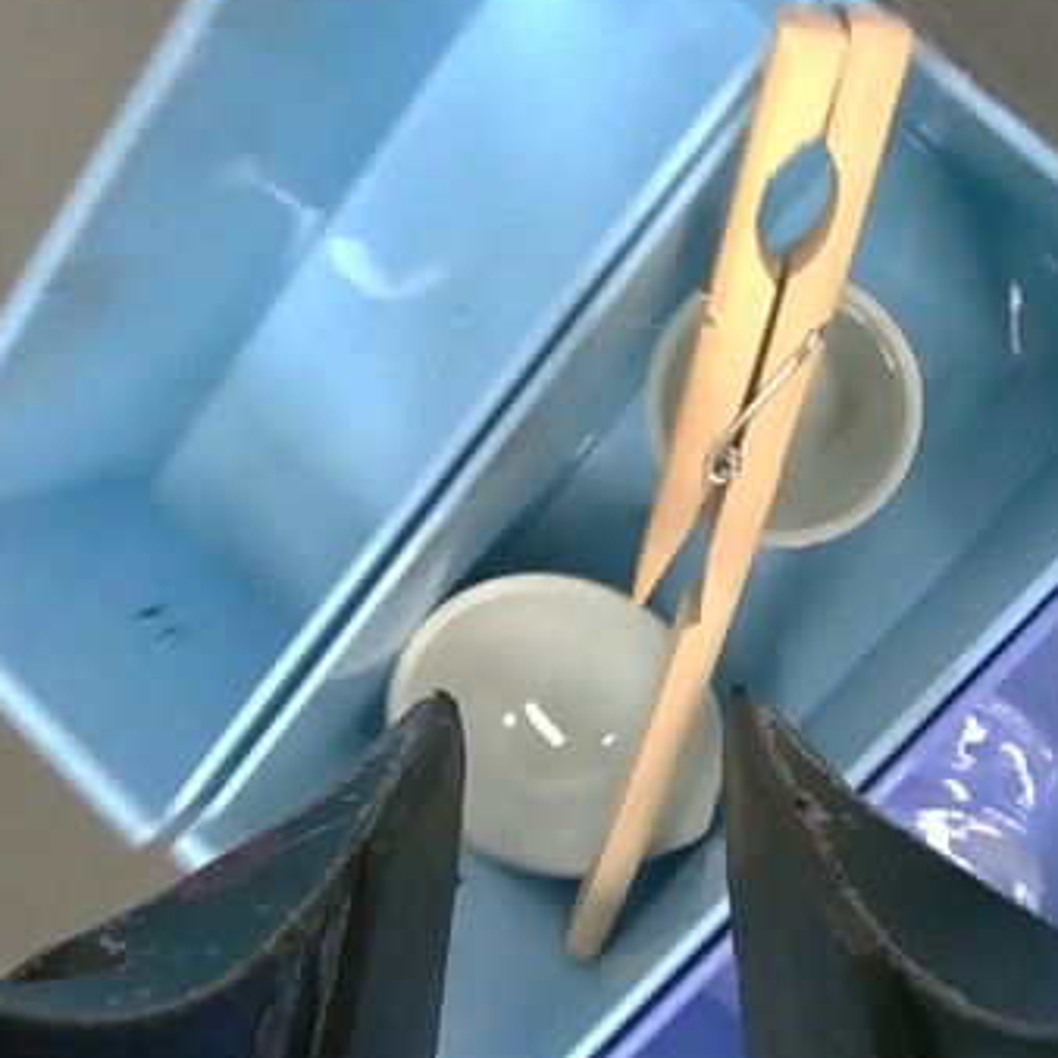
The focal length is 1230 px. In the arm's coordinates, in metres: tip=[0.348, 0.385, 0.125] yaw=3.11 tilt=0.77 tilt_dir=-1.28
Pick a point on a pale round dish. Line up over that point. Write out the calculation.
Pale round dish: at (552, 662)
Going straight down, the gripper lands at: (689, 647)
Gap right in the image: about -0.031 m
Gap up in the image: about -0.010 m
Image right, in the arm's axes = (cos(yaw), sin(yaw)) = (cos(3.11), sin(3.11)) = (-1.000, 0.032)
Image up, in the arm's axes = (-sin(yaw), cos(yaw)) = (-0.032, -1.000)
Move = gap right * image right + gap up * image up = -0.031 * (-1.000, 0.032) + (-0.010) * (-0.032, -1.000) = (0.031, 0.009) m
Target = tip + move = (0.348, 0.385) + (0.031, 0.009) = (0.379, 0.394) m
Distance to move = sqrt(0.031^2 + 0.009^2) = 0.032 m
Already lined up (within 0.02 m)? 0.032 >= 0.02, so no
